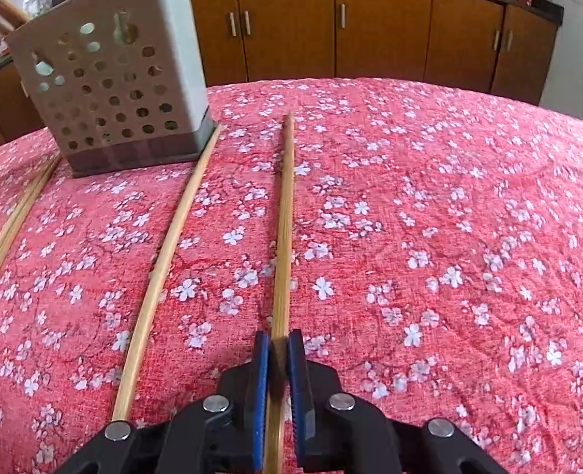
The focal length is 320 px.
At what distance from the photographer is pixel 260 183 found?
0.194m

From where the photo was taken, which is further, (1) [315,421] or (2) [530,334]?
(2) [530,334]

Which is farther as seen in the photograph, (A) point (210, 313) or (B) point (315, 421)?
(A) point (210, 313)

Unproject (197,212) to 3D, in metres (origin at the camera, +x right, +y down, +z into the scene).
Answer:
(-0.054, -0.015, 0.180)

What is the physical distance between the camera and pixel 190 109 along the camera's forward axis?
0.194 m

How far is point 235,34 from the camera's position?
109.1 cm

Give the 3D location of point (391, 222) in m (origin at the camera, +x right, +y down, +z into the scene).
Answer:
(0.054, -0.009, 0.169)

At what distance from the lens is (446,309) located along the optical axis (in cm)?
13.2

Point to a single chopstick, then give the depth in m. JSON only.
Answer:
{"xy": [283, 235], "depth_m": 0.162}

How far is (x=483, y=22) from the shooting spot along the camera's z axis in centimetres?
97.7

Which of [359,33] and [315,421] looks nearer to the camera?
[315,421]

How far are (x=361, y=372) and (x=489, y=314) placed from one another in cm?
6.9

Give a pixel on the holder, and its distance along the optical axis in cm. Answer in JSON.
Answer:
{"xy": [114, 90], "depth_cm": 17.2}

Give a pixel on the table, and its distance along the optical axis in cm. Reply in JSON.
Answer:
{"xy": [487, 261], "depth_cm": 14.8}

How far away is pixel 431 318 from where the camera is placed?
0.423 ft

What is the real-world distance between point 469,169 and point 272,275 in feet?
0.538

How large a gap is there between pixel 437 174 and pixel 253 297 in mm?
148

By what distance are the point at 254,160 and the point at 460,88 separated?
1.486 meters

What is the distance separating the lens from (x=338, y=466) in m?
0.058

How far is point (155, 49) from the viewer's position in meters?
0.154
